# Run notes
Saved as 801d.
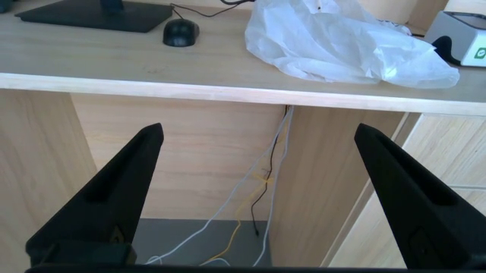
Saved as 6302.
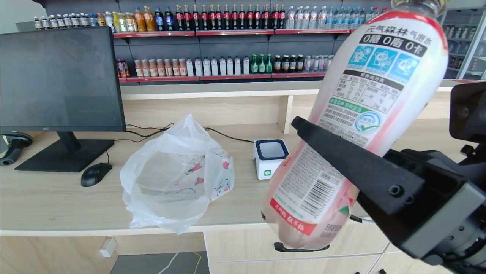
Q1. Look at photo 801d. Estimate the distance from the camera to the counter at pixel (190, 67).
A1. around 33.6 centimetres

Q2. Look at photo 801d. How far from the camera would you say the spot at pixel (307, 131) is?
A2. around 71.2 centimetres

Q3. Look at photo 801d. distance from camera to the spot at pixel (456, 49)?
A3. around 42.9 centimetres

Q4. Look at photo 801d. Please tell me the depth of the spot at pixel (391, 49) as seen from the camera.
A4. around 24.2 centimetres

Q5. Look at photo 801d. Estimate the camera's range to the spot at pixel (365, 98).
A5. around 30.4 centimetres

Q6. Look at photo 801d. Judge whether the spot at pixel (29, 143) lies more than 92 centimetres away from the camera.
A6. no

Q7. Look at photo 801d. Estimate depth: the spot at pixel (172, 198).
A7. around 114.0 centimetres

